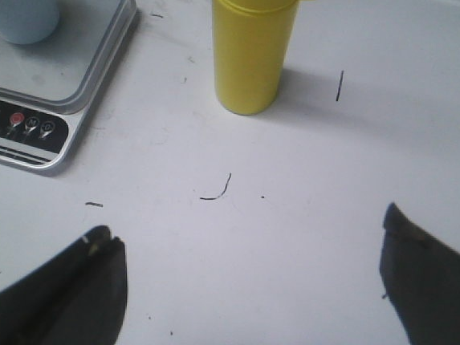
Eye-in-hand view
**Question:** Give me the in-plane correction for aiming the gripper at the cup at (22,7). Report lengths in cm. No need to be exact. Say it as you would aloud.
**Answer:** Left eighteen centimetres; up six centimetres

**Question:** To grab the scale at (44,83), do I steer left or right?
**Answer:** Left

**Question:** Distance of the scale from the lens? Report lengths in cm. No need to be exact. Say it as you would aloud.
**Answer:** Thirty-five centimetres

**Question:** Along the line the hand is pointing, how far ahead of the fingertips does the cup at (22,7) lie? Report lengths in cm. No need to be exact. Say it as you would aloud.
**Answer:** Twenty-three centimetres

